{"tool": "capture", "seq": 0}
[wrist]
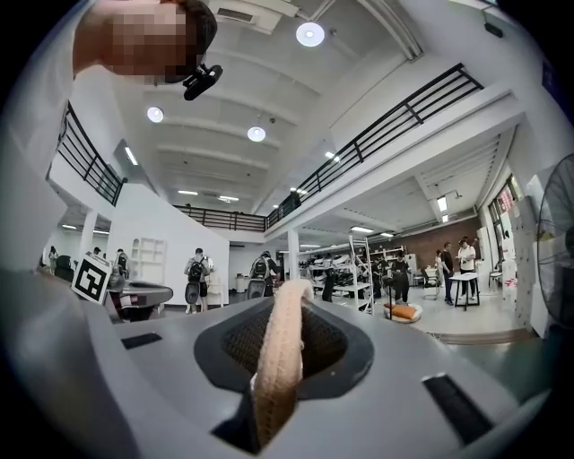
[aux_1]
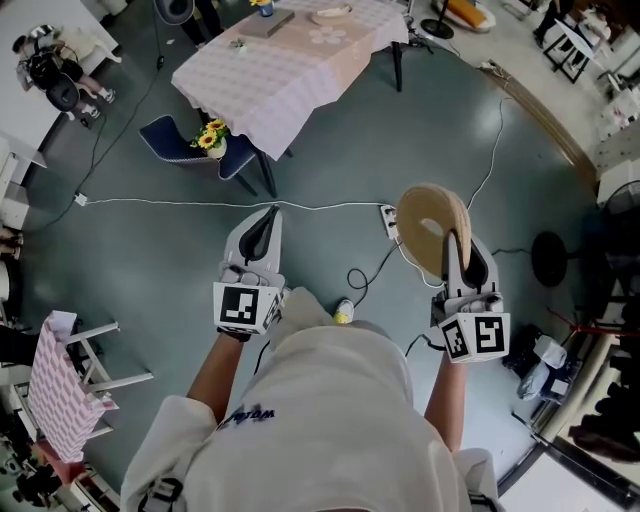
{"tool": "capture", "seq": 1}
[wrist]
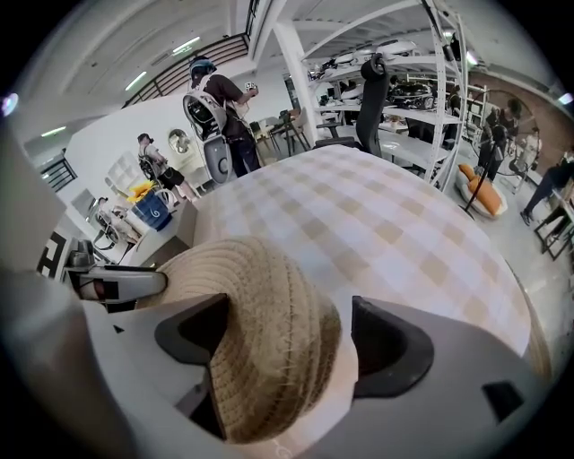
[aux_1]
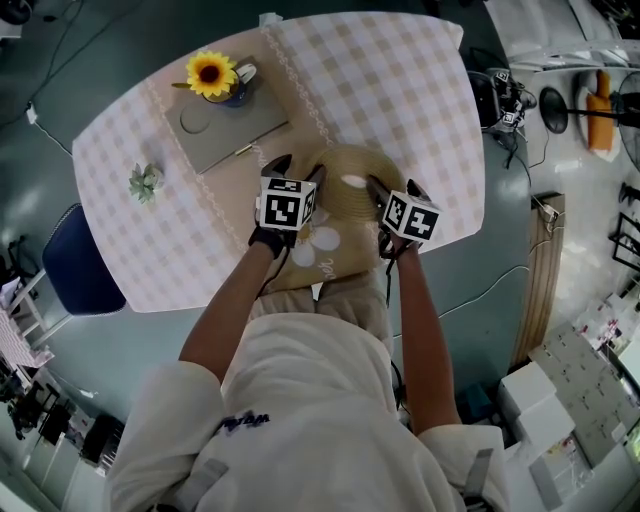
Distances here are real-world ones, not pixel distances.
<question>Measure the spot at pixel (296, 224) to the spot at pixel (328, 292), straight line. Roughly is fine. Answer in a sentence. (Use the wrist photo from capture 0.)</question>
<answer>The spot at pixel (296, 224) and the spot at pixel (328, 292) sit about 7 feet from each other.</answer>
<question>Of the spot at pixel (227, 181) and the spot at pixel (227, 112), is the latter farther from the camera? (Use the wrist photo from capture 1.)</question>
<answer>no</answer>
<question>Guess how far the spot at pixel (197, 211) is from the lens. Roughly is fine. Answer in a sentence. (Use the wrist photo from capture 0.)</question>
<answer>Looking through the camera, the spot at pixel (197, 211) is about 17 feet away.</answer>
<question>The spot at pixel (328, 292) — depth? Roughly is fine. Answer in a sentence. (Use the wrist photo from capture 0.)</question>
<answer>The distance from the camera to the spot at pixel (328, 292) is 7 feet.</answer>
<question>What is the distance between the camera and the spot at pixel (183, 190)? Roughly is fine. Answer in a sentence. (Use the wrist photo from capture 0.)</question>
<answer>The depth of the spot at pixel (183, 190) is 23 feet.</answer>
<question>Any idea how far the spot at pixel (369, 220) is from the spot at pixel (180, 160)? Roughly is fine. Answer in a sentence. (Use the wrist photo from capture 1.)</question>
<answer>The spot at pixel (180, 160) lies at a distance from the spot at pixel (369, 220) of about 11 feet.</answer>
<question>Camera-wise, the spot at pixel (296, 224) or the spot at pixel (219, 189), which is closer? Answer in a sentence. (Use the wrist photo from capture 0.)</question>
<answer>For the spot at pixel (296, 224) versus the spot at pixel (219, 189), closer to the camera is the spot at pixel (296, 224).</answer>
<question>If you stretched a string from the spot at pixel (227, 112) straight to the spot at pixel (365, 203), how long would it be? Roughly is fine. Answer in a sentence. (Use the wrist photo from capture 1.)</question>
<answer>The segment joining the spot at pixel (227, 112) and the spot at pixel (365, 203) has a length of 4 feet.</answer>
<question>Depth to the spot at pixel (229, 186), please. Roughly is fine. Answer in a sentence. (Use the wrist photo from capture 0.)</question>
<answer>Judging by eye, the spot at pixel (229, 186) is 25 feet from the camera.</answer>
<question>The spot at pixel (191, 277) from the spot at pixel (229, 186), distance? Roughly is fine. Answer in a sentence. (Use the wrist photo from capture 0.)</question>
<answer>A straight line from the spot at pixel (191, 277) to the spot at pixel (229, 186) would be 21 feet long.</answer>
